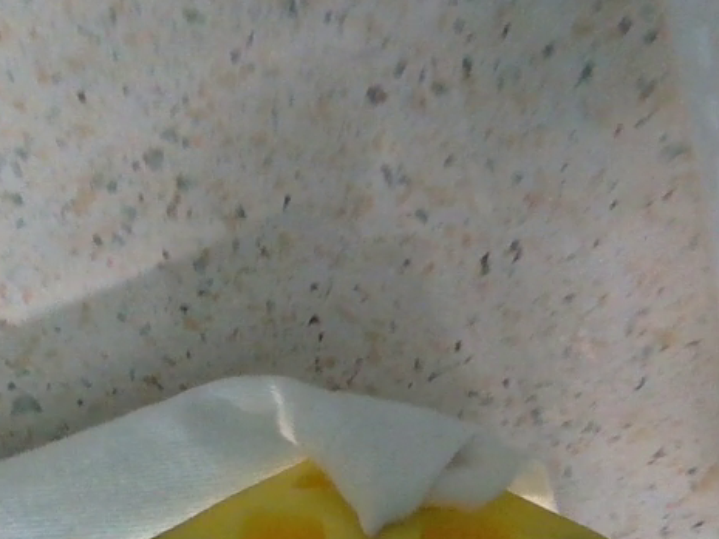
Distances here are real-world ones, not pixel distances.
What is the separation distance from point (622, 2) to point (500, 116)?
0.102ft

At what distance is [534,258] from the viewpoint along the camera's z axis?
0.121 meters

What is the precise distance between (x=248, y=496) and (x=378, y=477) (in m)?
0.017

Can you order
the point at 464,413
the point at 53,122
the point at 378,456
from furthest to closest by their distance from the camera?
the point at 464,413, the point at 53,122, the point at 378,456

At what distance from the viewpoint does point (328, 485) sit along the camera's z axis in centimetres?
8.0

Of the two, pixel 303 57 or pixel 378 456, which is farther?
pixel 303 57

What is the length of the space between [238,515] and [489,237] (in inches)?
2.80

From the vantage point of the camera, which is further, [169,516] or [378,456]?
[169,516]

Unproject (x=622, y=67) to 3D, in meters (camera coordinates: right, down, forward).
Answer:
(0.050, -0.039, 0.114)

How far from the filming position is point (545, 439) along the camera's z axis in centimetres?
13.0

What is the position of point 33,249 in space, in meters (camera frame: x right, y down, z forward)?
(-0.060, -0.004, 0.111)

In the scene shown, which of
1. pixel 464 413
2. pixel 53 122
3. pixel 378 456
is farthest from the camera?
pixel 464 413

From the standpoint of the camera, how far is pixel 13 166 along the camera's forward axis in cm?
10.7

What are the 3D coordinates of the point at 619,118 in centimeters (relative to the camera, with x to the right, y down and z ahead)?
(5.0, -2.9, 11.6)

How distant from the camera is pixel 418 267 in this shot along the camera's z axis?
119mm

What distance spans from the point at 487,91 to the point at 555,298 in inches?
1.72

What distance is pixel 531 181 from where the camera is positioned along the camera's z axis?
0.385 ft

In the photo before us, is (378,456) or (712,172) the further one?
(712,172)

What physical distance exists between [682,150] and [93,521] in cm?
13.2

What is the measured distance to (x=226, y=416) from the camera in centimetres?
11.1

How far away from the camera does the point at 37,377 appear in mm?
116

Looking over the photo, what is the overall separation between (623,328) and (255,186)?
81 mm

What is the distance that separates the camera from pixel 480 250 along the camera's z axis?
0.391 feet
